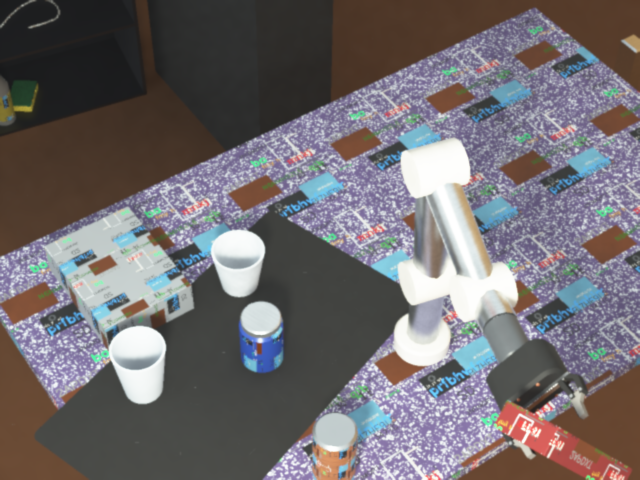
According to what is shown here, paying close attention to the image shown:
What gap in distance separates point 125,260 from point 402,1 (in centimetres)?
206.9

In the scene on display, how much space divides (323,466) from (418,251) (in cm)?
34.9

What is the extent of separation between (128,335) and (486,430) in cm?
58.1

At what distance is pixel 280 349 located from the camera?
2027mm

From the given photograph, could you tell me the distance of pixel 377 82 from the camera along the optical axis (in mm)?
2505

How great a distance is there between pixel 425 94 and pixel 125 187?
119.8cm

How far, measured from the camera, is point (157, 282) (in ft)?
6.85

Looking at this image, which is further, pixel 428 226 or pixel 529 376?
pixel 428 226

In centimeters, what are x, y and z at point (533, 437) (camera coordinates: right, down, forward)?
(26.3, 24.3, 155.5)

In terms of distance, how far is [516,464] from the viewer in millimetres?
2877

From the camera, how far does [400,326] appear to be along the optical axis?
207.2 cm

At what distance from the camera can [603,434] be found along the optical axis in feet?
9.62

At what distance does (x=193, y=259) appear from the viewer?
2.21 m

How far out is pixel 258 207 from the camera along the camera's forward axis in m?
2.29

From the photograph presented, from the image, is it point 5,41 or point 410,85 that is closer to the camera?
point 410,85

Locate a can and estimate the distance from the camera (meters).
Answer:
[334, 447], 1.823 meters

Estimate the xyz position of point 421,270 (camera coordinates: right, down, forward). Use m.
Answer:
(0.154, 0.046, 1.915)

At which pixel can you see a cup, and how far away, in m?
[139,356], 2.018 m
